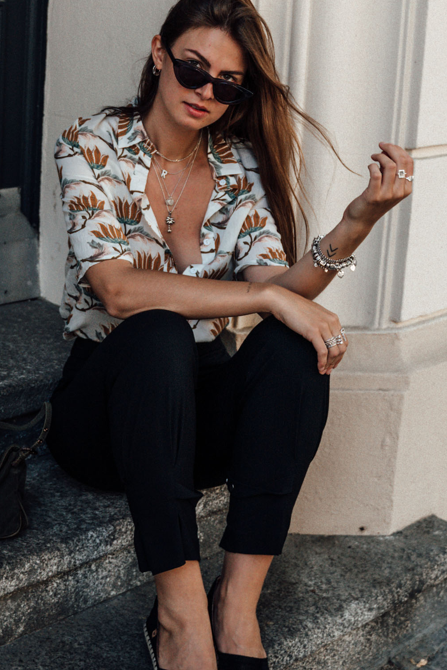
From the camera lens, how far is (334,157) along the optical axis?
10.9 ft

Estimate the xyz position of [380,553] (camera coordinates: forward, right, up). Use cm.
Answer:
(349, 44, -61)

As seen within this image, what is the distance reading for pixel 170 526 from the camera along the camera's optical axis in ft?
8.60

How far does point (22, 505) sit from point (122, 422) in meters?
0.42

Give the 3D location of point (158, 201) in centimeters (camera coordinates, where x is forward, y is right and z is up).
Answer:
(309, -16, 34)

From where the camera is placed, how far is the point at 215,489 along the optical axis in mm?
3346

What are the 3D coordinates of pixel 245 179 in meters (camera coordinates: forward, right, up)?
(3.17, 0.06, 0.40)

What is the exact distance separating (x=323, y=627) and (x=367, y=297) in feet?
3.09

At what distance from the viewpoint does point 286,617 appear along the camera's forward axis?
10.1 ft

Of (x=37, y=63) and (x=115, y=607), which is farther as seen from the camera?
(x=37, y=63)

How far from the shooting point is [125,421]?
264cm

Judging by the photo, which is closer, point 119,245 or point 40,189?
point 119,245

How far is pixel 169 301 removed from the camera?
282cm

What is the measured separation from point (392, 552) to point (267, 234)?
100cm

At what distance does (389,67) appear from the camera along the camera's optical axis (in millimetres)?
3297

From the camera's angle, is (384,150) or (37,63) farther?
(37,63)

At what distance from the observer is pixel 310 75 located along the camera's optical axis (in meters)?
3.25

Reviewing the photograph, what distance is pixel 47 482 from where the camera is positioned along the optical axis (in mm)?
3220

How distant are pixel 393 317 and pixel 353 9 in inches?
34.5

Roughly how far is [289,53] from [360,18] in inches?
8.5

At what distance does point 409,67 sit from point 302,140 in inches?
13.7
